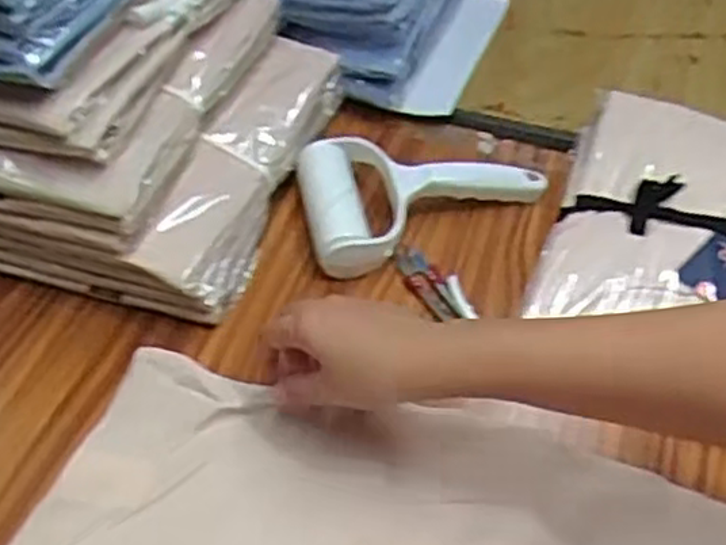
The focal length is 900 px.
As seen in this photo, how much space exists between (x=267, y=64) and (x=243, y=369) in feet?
0.78

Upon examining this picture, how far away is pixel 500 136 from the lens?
0.78 meters

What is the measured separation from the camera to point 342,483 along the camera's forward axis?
0.56 meters

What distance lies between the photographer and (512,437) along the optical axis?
576 millimetres

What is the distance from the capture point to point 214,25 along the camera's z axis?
665 mm

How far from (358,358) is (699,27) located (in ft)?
1.91

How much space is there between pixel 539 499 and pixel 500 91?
0.40 metres

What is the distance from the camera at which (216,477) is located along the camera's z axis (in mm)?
556

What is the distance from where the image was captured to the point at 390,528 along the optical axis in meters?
0.53

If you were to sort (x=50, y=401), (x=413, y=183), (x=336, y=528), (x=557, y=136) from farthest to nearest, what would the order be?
(x=557, y=136)
(x=413, y=183)
(x=50, y=401)
(x=336, y=528)

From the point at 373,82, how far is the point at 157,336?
0.28 metres

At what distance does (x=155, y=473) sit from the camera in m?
0.56

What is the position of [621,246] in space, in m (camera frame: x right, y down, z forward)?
(0.184, -0.019, 0.632)

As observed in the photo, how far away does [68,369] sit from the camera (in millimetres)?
638

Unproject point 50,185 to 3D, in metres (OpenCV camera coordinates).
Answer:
(-0.192, -0.054, 0.577)

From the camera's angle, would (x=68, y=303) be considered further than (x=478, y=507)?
Yes

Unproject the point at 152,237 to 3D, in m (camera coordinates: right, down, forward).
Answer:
(-0.137, -0.022, 0.603)

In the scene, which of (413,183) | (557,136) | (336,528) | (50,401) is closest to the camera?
(336,528)

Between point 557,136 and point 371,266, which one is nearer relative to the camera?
point 371,266

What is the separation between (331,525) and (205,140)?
0.29 metres

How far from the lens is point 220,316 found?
0.64 meters

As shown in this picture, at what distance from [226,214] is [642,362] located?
322mm
